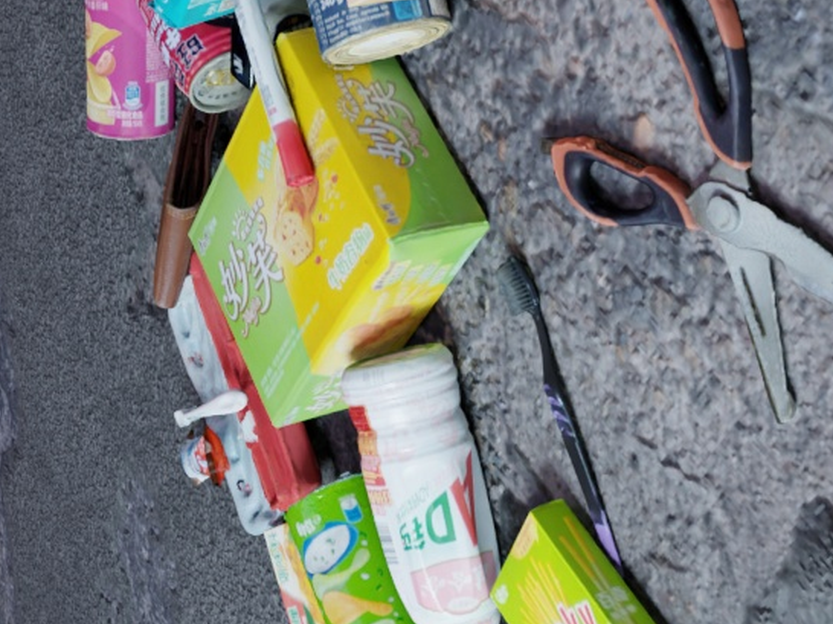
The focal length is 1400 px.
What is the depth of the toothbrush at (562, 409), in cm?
73.5
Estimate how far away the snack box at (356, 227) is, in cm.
85.9
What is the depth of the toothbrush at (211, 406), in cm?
101.9
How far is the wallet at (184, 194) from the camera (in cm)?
101.2
